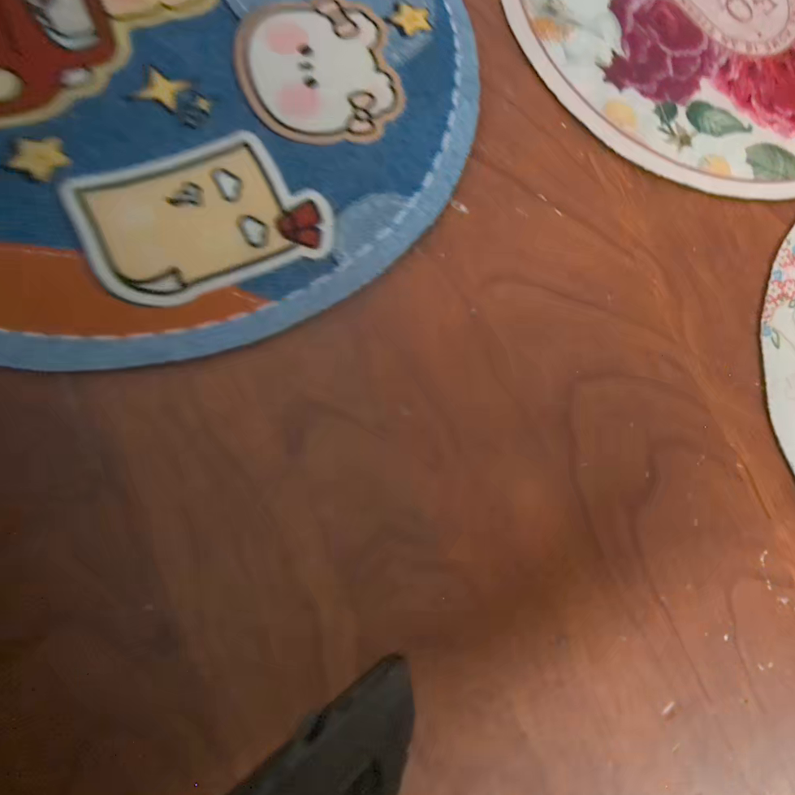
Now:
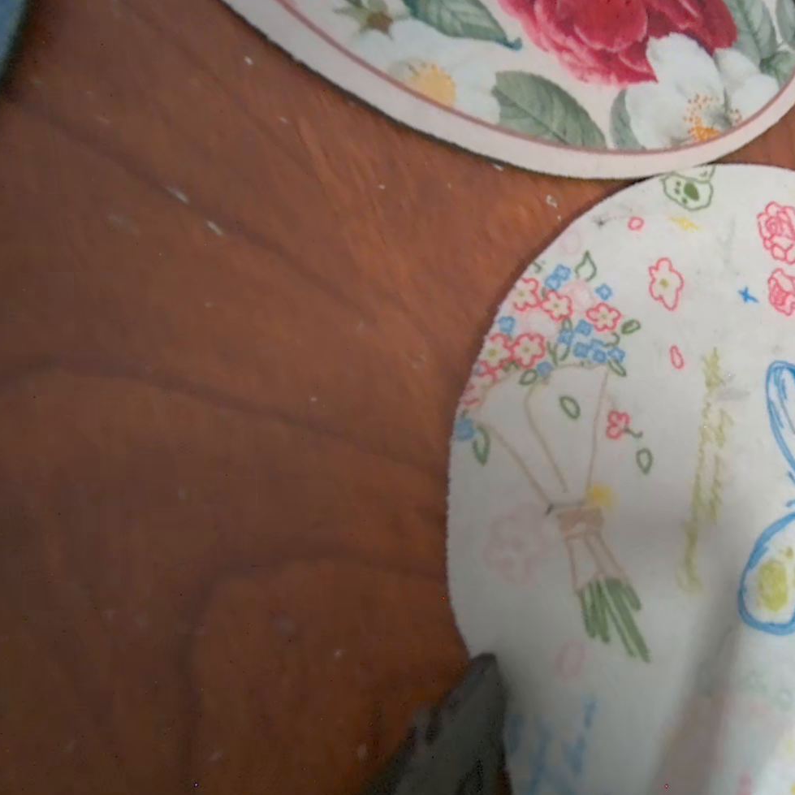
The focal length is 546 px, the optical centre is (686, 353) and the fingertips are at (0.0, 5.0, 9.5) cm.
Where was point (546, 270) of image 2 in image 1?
[792, 243]
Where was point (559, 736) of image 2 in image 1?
out of view
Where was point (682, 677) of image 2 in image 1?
out of view
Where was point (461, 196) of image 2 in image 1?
[743, 223]
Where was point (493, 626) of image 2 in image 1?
[791, 427]
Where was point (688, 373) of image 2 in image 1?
out of view
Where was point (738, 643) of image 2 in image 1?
out of view
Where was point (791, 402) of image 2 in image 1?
out of view
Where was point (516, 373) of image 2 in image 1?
[786, 301]
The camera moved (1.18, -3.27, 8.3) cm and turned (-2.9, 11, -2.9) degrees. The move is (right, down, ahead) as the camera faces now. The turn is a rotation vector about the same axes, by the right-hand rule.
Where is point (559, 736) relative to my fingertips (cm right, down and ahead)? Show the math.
In image 1: out of view, so can't triangulate
Depth ≈ 10.0 cm
Right of the camera ≈ -2.3 cm
Down from the camera ≈ 6.6 cm
Offset = (right, down, depth) − fingertips = (-2.3, 6.6, 10.0) − (0.0, 5.0, 9.5) = (-2.3, 1.6, 0.5) cm
Would the fingertips close on that exact spot? maybe
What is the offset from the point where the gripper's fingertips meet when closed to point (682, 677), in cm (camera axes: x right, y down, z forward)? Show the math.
In image 1: out of view, so can't triangulate
Depth ≈ 11.2 cm
Right of the camera ≈ -0.1 cm
Down from the camera ≈ 6.2 cm
Offset = (right, down, depth) − fingertips = (-0.1, 6.2, 11.2) − (0.0, 5.0, 9.5) = (-0.1, 1.2, 1.7) cm
Would the fingertips close on that exact spot? maybe
